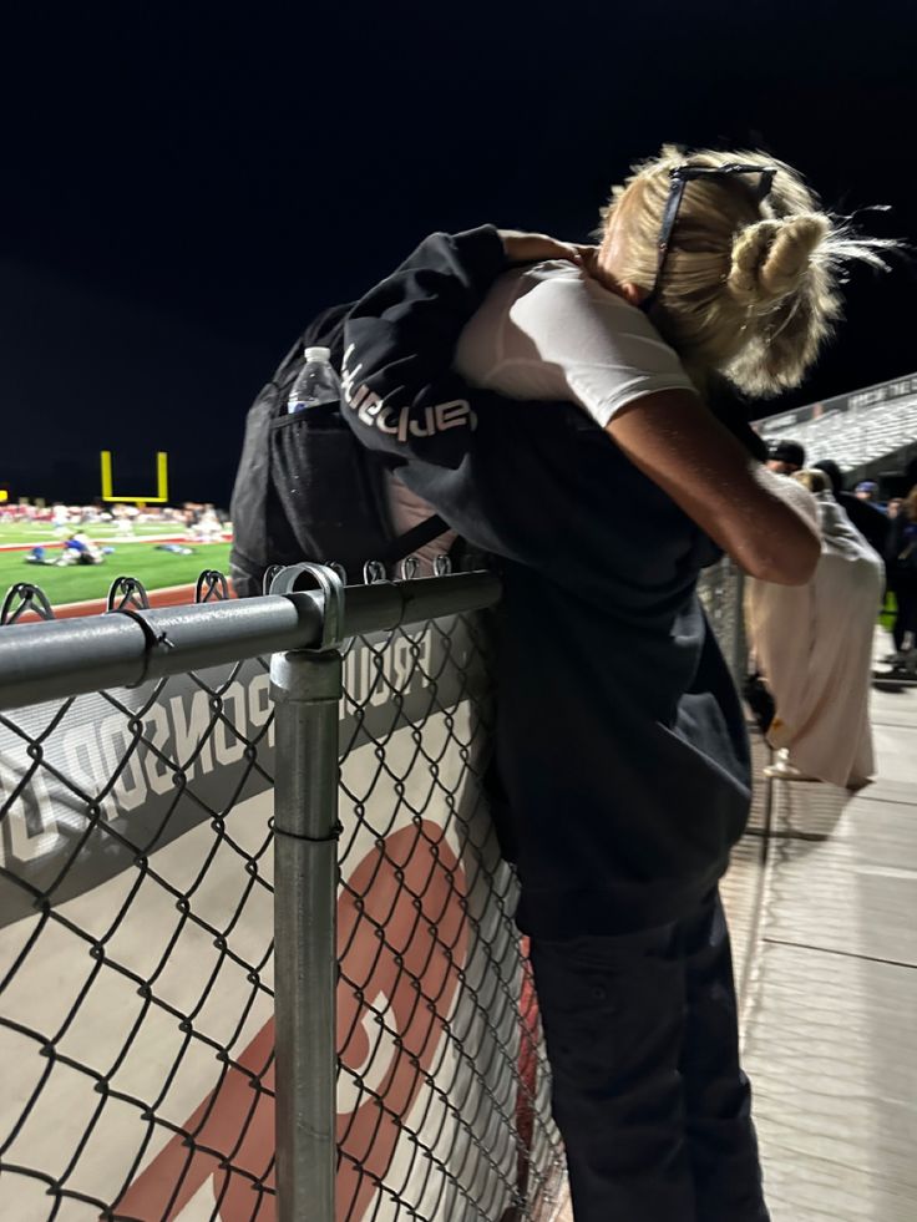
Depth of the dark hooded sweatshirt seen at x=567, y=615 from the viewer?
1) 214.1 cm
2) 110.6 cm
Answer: 2)
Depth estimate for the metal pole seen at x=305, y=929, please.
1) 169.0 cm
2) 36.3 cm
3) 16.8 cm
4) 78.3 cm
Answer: 4)
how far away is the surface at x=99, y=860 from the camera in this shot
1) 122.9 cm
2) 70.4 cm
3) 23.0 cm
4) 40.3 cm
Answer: 2)
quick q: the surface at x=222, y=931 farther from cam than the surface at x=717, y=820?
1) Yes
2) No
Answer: 2)
